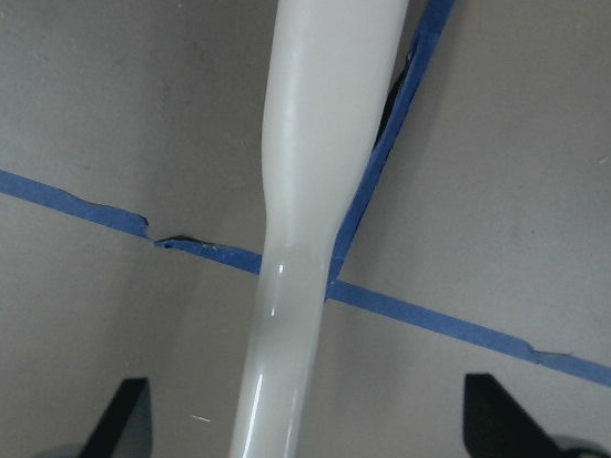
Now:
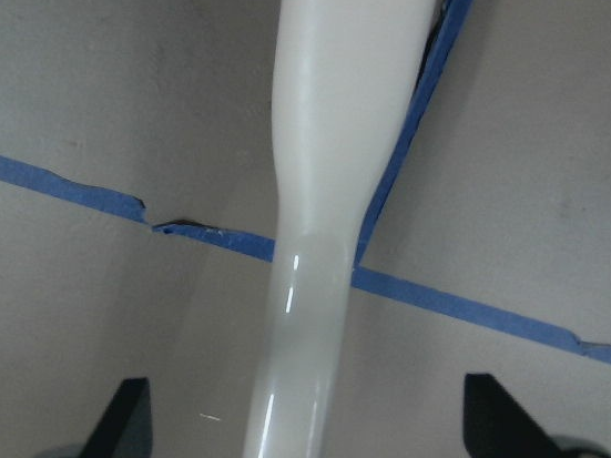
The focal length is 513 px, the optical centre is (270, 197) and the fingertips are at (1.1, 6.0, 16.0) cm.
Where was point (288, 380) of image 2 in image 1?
[271, 376]
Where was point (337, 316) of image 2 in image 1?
[316, 319]
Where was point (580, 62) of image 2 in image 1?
[525, 105]
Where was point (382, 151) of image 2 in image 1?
[356, 168]
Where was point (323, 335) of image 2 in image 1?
[302, 335]
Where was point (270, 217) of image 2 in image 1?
[259, 235]
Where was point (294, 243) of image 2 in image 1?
[279, 253]
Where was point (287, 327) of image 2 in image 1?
[272, 329]
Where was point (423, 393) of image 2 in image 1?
[395, 397]
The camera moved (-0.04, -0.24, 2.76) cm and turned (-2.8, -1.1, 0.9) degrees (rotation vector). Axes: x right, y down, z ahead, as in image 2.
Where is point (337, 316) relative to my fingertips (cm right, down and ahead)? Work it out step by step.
Same point in image 1: (316, 319)
Lens distortion: small
Without the rotation = (316, 319) rotated by (2.8, 1.1, -0.9) degrees = (327, 292)
Disparity in y = 292 − 316 = -24 px
Pixels from centre = 292 − 197 = 95 px
Depth = (focal length × move down − pixels from centre × move ahead) ÷ disparity = (513 × (-0.24) − 95 × 2.76) ÷ (-24) = (-123.12 − 262.2) ÷ (-24) = -385.32 ÷ (-24) = 16.1 cm
Right of the camera = (x − centre x) × depth ÷ focal length = (337 − 270) × 16.1 ÷ 513 = 2.1 cm
Down from the camera = (y − centre y) × depth ÷ focal length = (316 − 197) × 16.1 ÷ 513 = 3.7 cm
Offset = (right, down, depth) − fingertips = (2.1, 3.7, 16.1) − (1.1, 6.0, 16.0) = (1.0, -2.3, 0.1) cm
Would the fingertips close on that exact spot? no
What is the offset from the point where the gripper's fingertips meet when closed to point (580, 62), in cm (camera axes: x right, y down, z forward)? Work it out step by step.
Same point in image 1: (525, 105)
Lens distortion: small
Without the rotation = (525, 105) rotated by (2.8, 1.1, -0.9) degrees = (538, 74)
Disparity in x = 538 − 580 = -42 px
Pixels from centre = 538 − 270 = 268 px
Depth = (focal length × move right − pixels from centre × move ahead) ÷ disparity = (513 × (-0.04) − 268 × 2.76) ÷ (-42) = (-20.52 − 739.68) ÷ (-42) = -760.2 ÷ (-42) = 18.1 cm
Right of the camera = (x − centre x) × depth ÷ focal length = (580 − 270) × 18.1 ÷ 513 = 10.9 cm
Down from the camera = (y − centre y) × depth ÷ focal length = (62 − 197) × 18.1 ÷ 513 = -4.8 cm
Offset = (right, down, depth) − fingertips = (10.9, -4.8, 18.1) − (1.1, 6.0, 16.0) = (9.8, -10.8, 2.1) cm
Would the fingertips close on that exact spot? no
